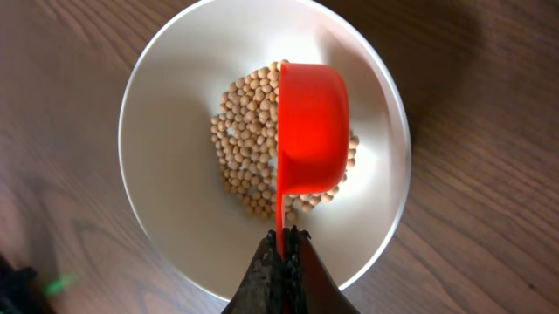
The point at column 398, row 161 to the point at column 536, row 213, how far?
a. 0.046 meters b. 0.142 meters c. 0.081 meters
Answer:
b
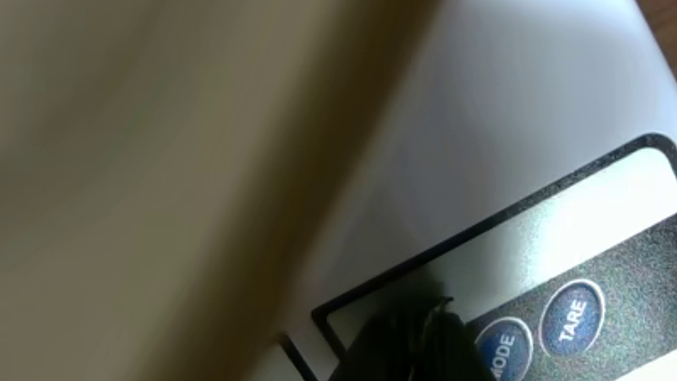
The point at column 105, row 156 to the point at column 496, row 138, how far?
a. 0.041 meters b. 0.064 meters
Answer:
b
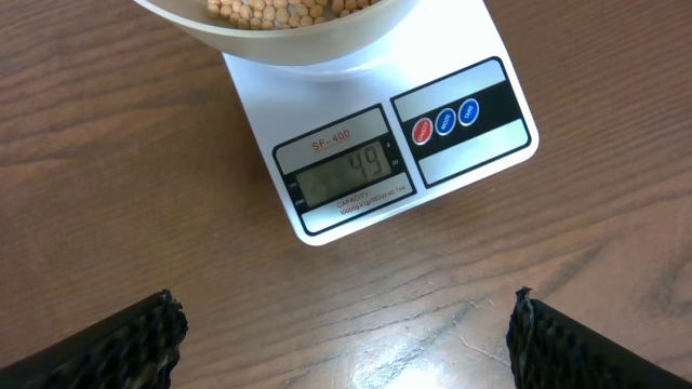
The point at column 447, row 281 to the point at column 559, row 116, how far?
a. 0.123 meters b. 0.182 meters
Answer:
a
